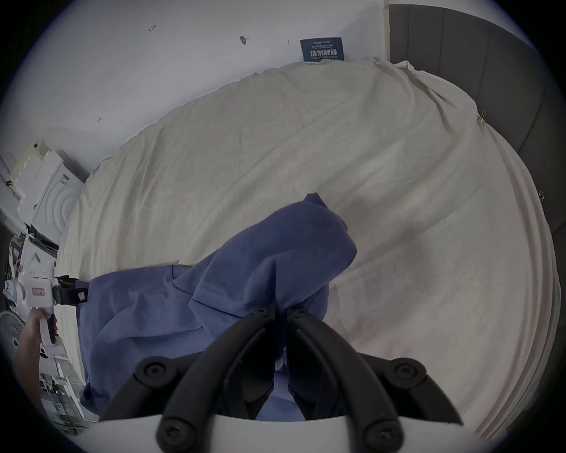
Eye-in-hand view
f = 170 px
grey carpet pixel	grey carpet not visible
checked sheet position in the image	checked sheet not found
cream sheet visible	YES
